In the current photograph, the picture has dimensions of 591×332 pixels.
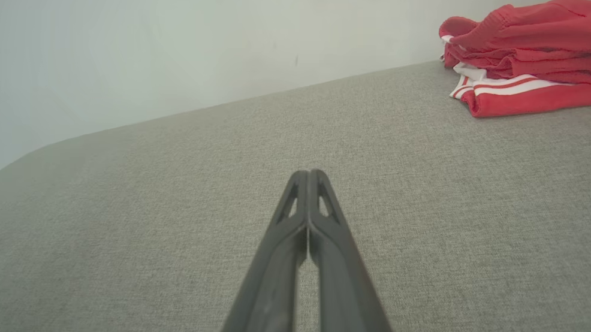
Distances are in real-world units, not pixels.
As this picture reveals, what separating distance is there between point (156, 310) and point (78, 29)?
0.67 metres

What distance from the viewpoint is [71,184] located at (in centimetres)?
33.9

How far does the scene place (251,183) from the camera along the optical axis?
258 millimetres

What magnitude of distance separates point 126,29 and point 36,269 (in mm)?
527

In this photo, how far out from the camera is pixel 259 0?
549mm

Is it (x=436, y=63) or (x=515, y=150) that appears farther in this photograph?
(x=436, y=63)

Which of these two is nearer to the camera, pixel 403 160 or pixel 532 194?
pixel 532 194

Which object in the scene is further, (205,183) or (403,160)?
(205,183)

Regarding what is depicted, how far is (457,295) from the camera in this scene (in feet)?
0.47

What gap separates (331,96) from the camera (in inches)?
14.84

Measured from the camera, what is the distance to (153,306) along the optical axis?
7.46 inches

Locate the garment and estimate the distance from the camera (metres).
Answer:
[570, 55], 0.228 metres

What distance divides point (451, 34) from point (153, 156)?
0.36 m

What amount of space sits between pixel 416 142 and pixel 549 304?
0.480ft

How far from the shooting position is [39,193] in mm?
345

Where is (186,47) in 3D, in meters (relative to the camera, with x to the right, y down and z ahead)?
(-0.218, -0.239, 0.614)

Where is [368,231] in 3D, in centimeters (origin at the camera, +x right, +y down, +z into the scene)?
(4.7, 4.2, 18.9)

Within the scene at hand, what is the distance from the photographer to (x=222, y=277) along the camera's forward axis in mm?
191
